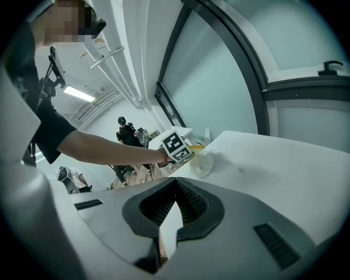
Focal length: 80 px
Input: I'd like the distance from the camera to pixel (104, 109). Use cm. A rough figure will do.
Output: Its depth is about 278cm.
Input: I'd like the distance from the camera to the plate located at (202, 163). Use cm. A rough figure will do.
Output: Its depth is about 39cm.
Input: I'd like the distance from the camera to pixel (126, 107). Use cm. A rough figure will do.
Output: Its depth is about 322cm.
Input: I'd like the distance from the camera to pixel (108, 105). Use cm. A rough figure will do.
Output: Its depth is about 275cm.
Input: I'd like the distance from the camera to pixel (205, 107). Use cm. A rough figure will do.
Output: Its depth is about 104cm.
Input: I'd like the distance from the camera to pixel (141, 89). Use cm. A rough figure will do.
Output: Its depth is about 199cm.
